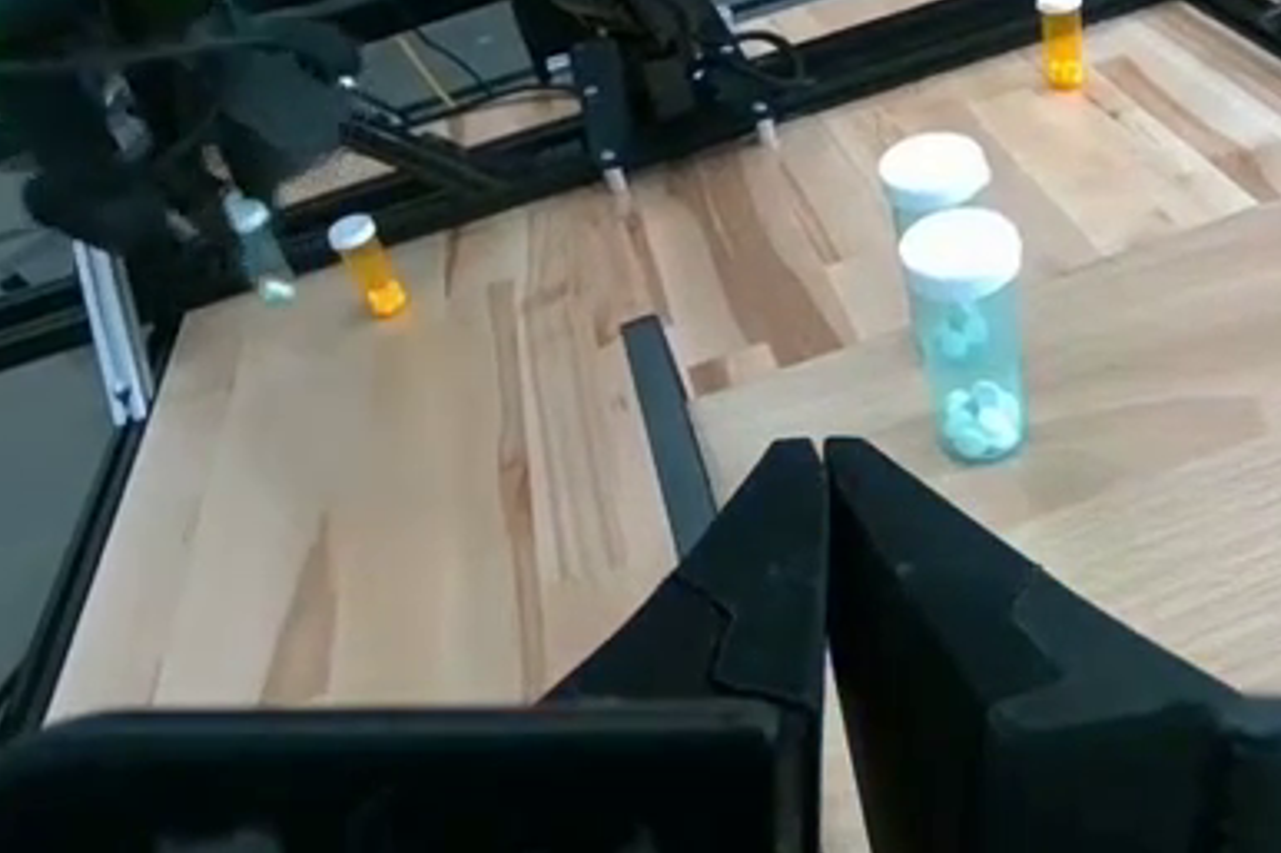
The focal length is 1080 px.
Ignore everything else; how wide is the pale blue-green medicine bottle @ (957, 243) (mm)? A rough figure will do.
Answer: ~23 mm
